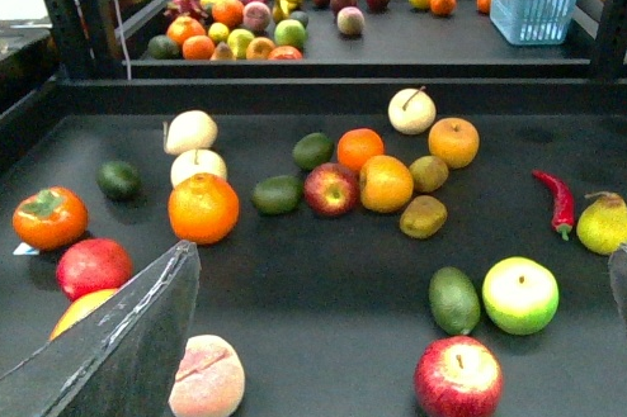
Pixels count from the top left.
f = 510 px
Q: Determine the physical width of the green apple near (519, 294). Tell me briefly.
A: roughly 0.083 metres
Q: Compute the depth of the red apple near (458, 383) in camera coordinates. Tell me briefly.
A: It's 0.454 metres away.
Q: Measure the green apple near (519, 294) to the red apple near (458, 383), straight line. Tell me briefly.
A: roughly 0.146 metres
Q: Estimate how far the blue basket near (536, 3) lies from the pear near (608, 224) in the physical scene. Tell me briefly.
A: Just about 0.870 metres.
